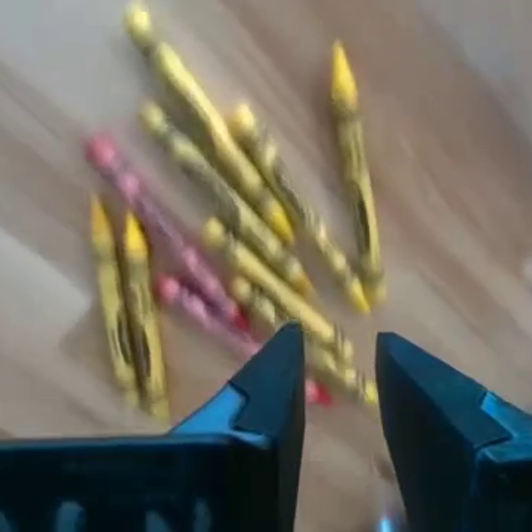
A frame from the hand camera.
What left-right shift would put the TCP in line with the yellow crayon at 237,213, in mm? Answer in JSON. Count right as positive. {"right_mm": -37}
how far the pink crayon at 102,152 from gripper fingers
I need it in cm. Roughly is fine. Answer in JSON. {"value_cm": 12}
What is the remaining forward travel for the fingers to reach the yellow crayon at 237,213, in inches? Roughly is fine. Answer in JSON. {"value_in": 3}
